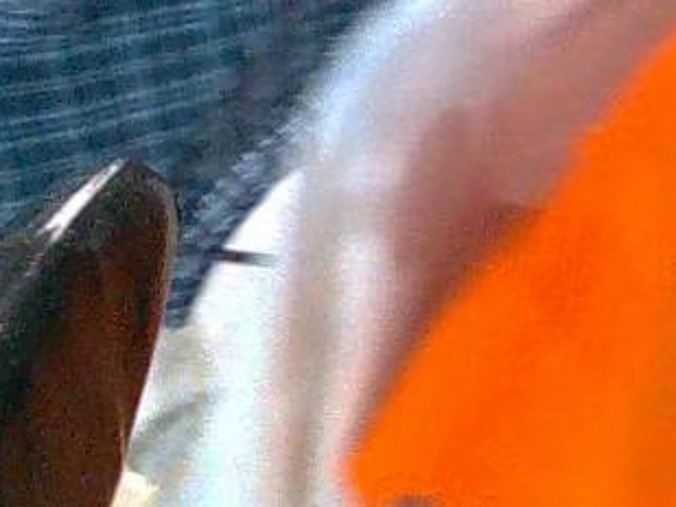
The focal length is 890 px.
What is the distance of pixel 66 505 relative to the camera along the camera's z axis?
0.248 ft

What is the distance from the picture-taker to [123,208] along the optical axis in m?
0.09

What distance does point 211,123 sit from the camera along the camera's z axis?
474 millimetres

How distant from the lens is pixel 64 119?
15.89 inches

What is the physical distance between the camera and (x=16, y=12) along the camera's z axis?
1.168 feet

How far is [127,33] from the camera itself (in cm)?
40.4

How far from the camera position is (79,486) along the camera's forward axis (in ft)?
0.26

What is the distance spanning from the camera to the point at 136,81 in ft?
1.39

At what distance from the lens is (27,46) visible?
14.52 inches
